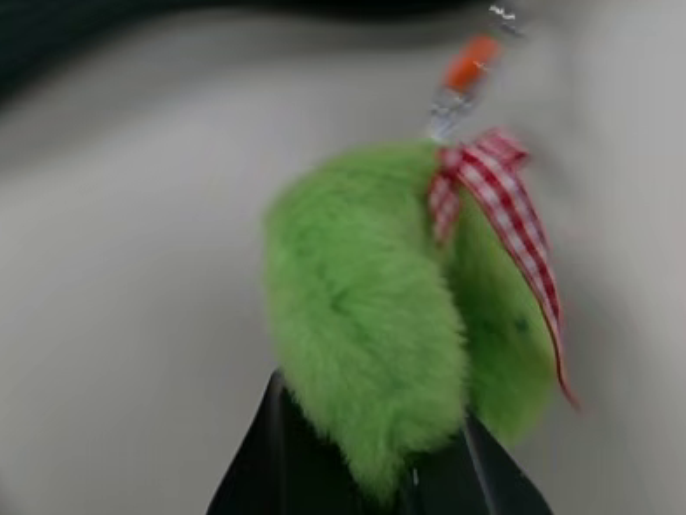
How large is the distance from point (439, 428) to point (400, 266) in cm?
1.8

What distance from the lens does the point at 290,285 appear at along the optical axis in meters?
0.08

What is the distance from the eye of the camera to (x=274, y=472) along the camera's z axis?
66 mm

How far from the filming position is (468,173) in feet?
0.34

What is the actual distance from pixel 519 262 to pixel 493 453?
4.3cm

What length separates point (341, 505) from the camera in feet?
0.20

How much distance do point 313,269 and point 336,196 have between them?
0.041ft

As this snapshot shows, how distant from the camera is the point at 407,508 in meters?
0.06

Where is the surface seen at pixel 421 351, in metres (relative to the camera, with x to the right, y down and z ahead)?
(0.008, 0.010, 0.071)

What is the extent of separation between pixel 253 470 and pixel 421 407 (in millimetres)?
18

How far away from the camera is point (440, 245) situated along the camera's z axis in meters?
0.10

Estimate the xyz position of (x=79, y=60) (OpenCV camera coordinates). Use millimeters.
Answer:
(-60, -45, 156)

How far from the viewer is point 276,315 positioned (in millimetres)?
77

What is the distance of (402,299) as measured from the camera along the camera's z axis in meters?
0.07

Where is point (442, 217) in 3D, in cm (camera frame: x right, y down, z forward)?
(1.4, -0.5, 9.9)

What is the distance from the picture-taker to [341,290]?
0.07m
